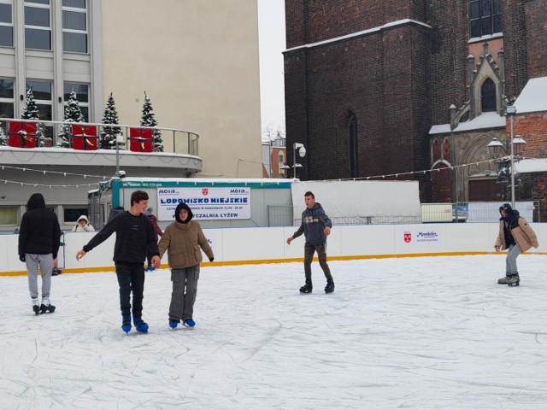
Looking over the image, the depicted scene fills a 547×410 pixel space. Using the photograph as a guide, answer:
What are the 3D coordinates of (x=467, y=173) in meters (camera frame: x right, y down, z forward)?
(9.23, -1.49, 33.91)

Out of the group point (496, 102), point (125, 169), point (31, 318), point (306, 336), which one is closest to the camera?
point (306, 336)

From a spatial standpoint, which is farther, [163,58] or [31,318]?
[163,58]

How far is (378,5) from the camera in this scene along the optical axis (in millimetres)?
36031

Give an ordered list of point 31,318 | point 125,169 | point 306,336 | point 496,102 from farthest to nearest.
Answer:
point 496,102
point 125,169
point 31,318
point 306,336

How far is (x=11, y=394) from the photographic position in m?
5.45

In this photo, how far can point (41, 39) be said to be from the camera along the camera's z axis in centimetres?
3052

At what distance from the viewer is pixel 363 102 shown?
120 ft

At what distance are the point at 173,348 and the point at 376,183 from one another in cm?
1797

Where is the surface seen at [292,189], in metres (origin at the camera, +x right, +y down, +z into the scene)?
(0.63, -0.52, 23.34)

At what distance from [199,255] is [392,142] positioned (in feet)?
90.0

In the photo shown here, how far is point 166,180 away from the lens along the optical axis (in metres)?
21.7

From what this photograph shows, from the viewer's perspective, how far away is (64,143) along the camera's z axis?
88.4 feet

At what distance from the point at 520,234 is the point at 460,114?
75.9ft

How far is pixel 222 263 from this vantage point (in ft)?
62.5

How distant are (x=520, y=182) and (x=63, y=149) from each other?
59.3ft

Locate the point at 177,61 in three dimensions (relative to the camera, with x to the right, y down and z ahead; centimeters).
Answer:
(-456, -678, 3372)

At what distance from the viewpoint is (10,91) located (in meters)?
29.7

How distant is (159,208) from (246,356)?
14.9 metres

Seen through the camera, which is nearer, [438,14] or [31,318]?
[31,318]

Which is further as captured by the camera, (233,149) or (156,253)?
(233,149)

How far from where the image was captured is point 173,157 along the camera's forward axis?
29.0m

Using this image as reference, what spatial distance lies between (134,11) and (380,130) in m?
13.1
